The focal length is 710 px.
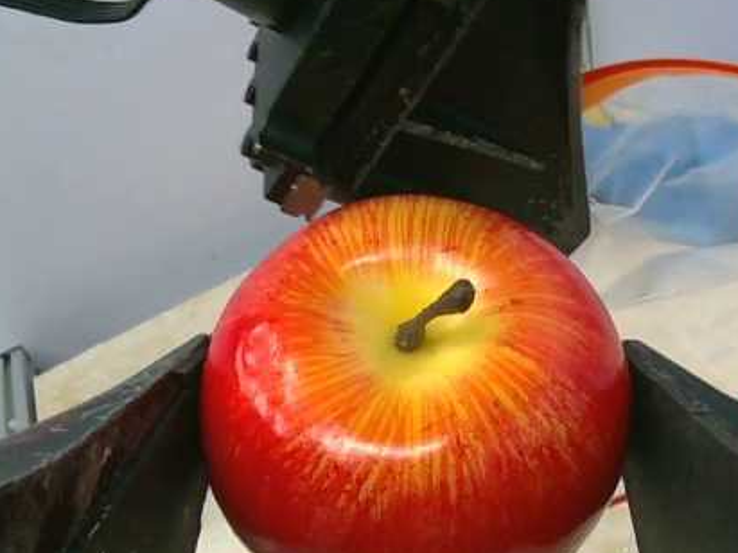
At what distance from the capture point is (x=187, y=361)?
0.443 ft

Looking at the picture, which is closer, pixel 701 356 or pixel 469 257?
pixel 469 257

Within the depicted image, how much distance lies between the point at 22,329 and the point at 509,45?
72.4 cm

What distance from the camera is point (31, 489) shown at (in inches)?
3.19

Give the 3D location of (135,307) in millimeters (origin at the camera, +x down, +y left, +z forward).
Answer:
(34, 250, 790)

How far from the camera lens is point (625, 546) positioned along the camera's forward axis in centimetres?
37.0

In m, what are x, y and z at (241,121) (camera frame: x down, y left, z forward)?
(-0.164, 0.133, 0.758)

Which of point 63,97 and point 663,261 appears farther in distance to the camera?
point 63,97

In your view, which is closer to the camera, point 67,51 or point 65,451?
point 65,451

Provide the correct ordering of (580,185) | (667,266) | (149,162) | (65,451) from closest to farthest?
1. (65,451)
2. (580,185)
3. (667,266)
4. (149,162)

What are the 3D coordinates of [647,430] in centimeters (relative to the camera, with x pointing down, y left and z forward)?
(2.7, -5.0, 12.1)

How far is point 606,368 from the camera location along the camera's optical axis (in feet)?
0.365

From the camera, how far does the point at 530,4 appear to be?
0.139m

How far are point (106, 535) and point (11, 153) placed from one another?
2.208ft

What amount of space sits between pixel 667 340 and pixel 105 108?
1.813 feet

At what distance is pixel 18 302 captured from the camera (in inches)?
29.15

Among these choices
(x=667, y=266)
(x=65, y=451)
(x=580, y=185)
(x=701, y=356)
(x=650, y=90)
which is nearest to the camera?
(x=65, y=451)

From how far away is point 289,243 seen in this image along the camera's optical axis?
132mm

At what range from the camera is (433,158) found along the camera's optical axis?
0.162 metres

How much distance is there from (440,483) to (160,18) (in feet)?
2.240

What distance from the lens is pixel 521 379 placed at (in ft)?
0.345

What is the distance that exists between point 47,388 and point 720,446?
68.3 centimetres

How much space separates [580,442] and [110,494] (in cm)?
6.7
